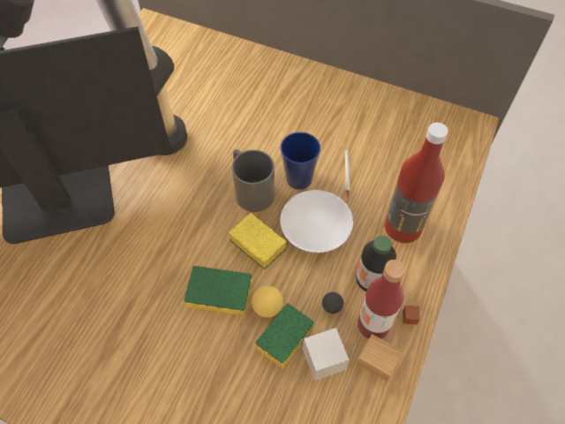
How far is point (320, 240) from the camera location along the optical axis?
1.124 m

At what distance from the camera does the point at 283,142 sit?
112.8cm

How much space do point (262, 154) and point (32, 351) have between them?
21.85 inches

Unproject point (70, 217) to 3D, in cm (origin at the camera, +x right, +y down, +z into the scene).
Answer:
(-42.8, 1.2, 114.5)

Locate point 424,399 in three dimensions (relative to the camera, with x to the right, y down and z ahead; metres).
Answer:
(0.391, 0.517, 1.567)

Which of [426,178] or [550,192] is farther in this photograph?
[550,192]

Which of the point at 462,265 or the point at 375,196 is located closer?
the point at 375,196

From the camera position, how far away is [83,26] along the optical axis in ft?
7.752

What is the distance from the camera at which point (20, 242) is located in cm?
112.2

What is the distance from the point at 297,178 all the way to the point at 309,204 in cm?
5.8

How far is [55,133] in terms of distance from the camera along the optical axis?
3.331 feet

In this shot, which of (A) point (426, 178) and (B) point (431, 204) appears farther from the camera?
(B) point (431, 204)

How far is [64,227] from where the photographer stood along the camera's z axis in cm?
113.3

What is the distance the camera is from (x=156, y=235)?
113.5 cm

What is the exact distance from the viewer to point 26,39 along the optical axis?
2321 mm

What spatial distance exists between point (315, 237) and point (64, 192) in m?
0.506

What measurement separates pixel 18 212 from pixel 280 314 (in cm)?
57.8
